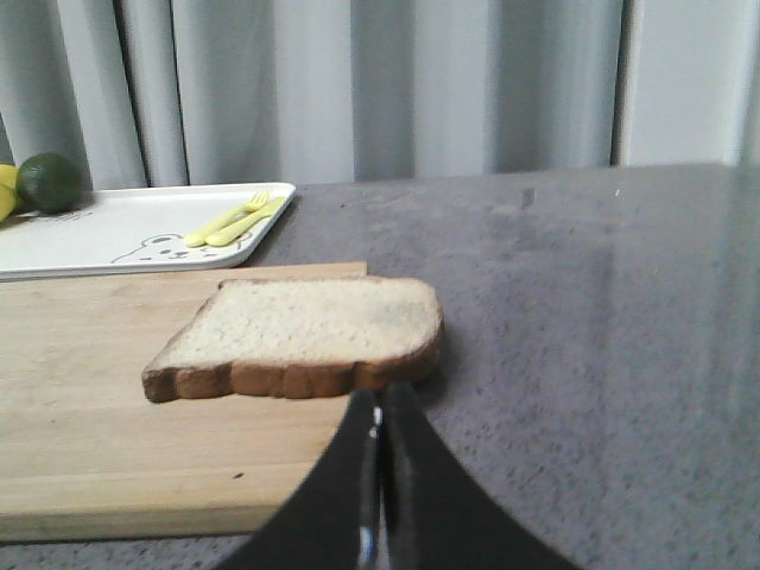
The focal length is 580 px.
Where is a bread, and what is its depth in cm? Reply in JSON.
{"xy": [299, 337], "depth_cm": 29.4}
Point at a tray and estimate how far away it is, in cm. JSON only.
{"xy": [131, 230], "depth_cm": 59.4}
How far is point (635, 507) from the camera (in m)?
0.22
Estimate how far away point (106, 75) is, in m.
0.72
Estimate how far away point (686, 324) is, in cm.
34.6
